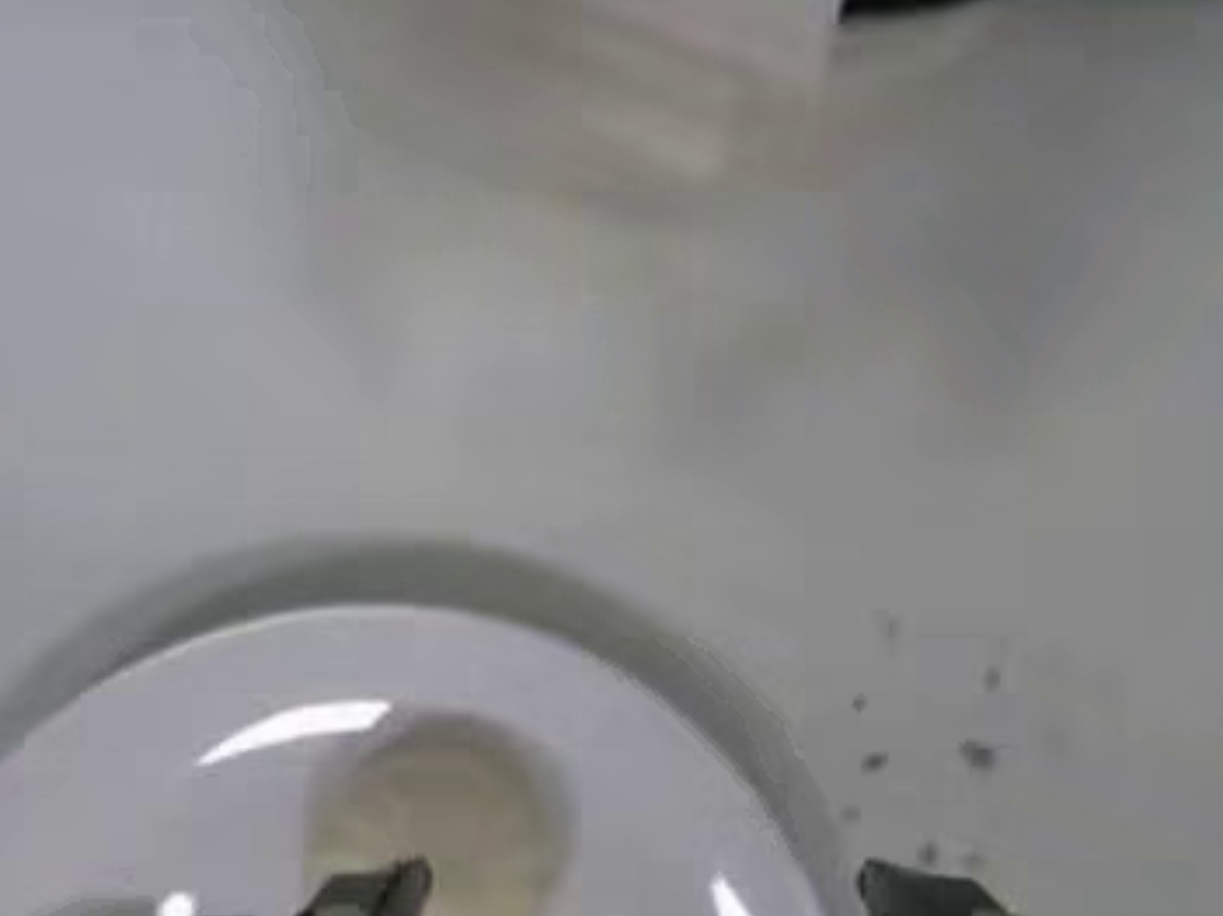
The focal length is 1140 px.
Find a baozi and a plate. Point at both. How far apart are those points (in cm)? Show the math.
Baozi: at (433, 816), depth ~ 38.4 cm
Plate: at (590, 743), depth ~ 38.4 cm
Offset across the image ~ 5.8 cm
Depth offset = 38.4 - 38.4 = 0.0 cm
Total distance = sqrt(offset across the image**2 + depth offset**2) = sqrt(5.8**2 + 0.0**2) = 5.8 cm
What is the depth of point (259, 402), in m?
0.39
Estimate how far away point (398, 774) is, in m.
0.38
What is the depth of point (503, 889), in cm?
38.9
